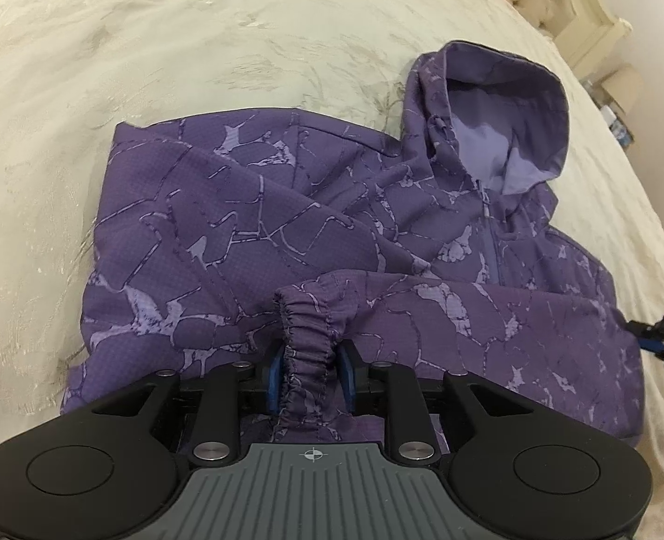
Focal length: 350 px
How distant is the spot at <115, 213> from the spot at <401, 388>, in cm? Just the number.
Answer: 12.5
How far is the spot at <205, 400> from me, looking through this camera, in cm? Just the number.
Answer: 8.1
please estimate depth for the spot at <401, 388>
(Unit: cm) Just the number.
Answer: 9.0
What's the 3D distance the spot at <77, 256> to the spot at <237, 146>, in cm? Just the number.
Answer: 10.0
Distance from the spot at <79, 207> to the spot at <205, 400>, in cm? Just the number.
Answer: 11.9
Check whether the distance from the camera to the spot at <115, 213> exceeds 7.4cm. Yes or no?
Answer: Yes
Find the depth of the spot at <79, 207>. (Unit: cm) Just the number.
Answer: 13.1
What's the camera depth reading for the spot at <77, 256>, in cm? Just the number.
Answer: 12.4
